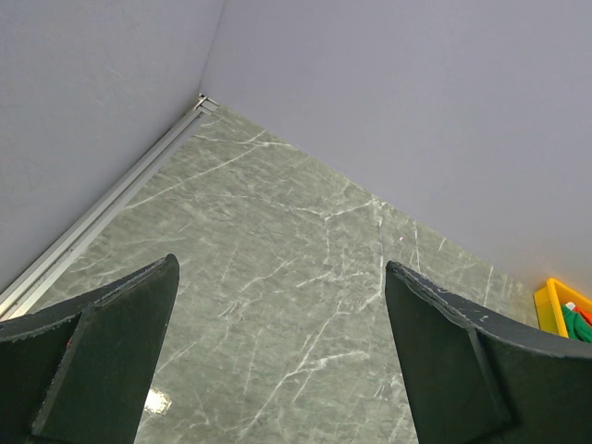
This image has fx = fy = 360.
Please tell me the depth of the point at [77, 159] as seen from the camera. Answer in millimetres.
approximately 464 millimetres
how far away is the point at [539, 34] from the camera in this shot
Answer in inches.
approximately 22.5 inches
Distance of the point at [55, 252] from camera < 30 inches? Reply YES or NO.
YES
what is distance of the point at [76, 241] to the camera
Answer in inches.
approximately 20.3 inches
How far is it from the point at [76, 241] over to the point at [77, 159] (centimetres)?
approximately 12.5 centimetres
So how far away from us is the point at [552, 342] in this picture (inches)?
approximately 2.7 inches
